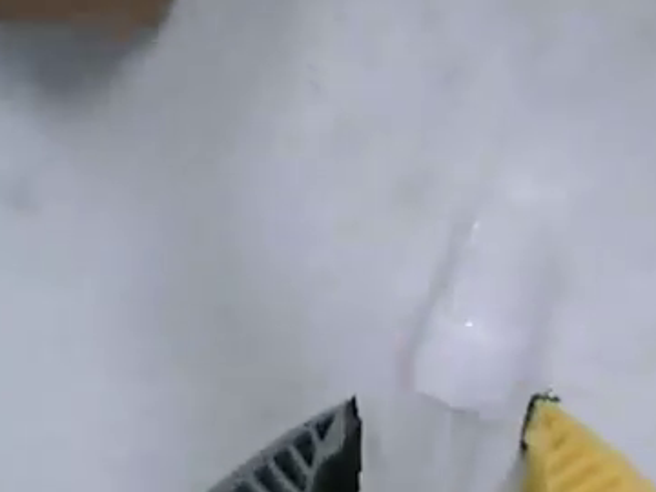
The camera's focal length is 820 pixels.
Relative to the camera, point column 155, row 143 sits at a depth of 8.6 inches.
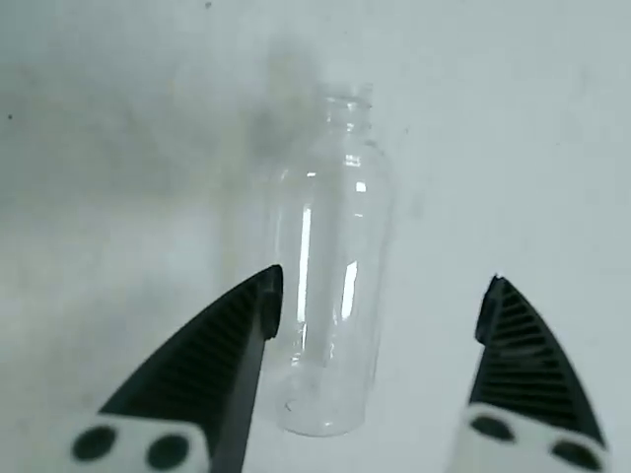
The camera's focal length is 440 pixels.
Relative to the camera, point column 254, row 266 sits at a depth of 6.5 inches.
